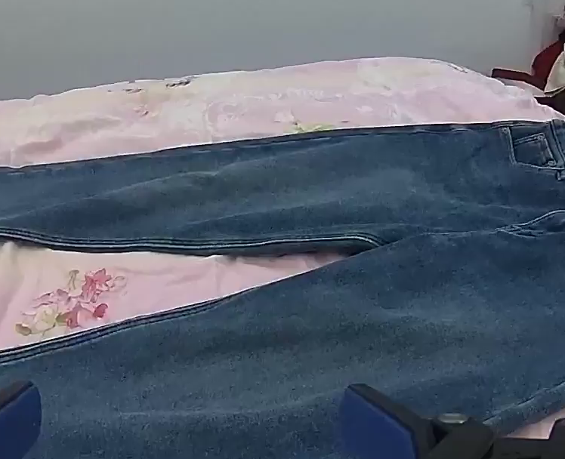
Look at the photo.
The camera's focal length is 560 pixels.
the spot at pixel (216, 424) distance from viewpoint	387 mm
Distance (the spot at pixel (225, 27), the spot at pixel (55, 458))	1892 mm
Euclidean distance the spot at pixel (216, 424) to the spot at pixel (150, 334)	119 mm
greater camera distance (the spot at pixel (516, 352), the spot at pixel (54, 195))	The spot at pixel (54, 195)
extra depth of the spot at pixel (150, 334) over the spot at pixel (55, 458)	105 mm
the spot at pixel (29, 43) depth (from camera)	1960 mm
